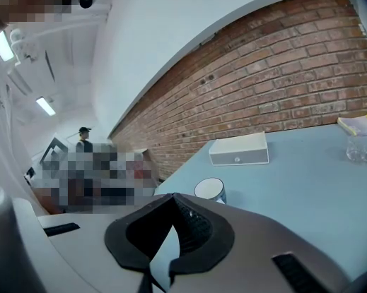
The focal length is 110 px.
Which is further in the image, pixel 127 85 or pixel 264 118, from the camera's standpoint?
pixel 127 85

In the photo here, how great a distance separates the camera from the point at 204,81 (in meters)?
0.663

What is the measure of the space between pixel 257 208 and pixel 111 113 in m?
2.428

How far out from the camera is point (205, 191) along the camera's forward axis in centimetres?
25.4

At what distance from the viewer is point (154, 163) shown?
1.813m

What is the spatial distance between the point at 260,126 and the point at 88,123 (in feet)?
15.758

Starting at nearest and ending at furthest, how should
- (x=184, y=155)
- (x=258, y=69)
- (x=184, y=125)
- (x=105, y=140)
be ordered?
1. (x=258, y=69)
2. (x=184, y=125)
3. (x=184, y=155)
4. (x=105, y=140)

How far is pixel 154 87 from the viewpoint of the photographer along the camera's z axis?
38.36 inches

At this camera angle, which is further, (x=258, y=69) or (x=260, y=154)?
(x=258, y=69)

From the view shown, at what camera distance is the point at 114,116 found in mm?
1758

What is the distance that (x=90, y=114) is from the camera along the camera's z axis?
312.1 cm

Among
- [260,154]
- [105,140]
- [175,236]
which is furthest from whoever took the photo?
[105,140]

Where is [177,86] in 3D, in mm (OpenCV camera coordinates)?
(-46, -499, 812)

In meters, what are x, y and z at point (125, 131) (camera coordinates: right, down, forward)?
(-1.241, -0.315, 2.080)

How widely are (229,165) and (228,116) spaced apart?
1.237 ft

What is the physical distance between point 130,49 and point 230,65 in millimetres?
931

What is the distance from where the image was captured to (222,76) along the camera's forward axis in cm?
57.7

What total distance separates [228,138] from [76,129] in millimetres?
4758

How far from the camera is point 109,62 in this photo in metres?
1.053

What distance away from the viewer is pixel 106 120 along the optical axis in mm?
2286

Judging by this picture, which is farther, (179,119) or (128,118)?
(128,118)

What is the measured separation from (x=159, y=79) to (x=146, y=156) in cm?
135.7

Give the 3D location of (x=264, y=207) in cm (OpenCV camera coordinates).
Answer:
(20.9, 15.8, 22.3)
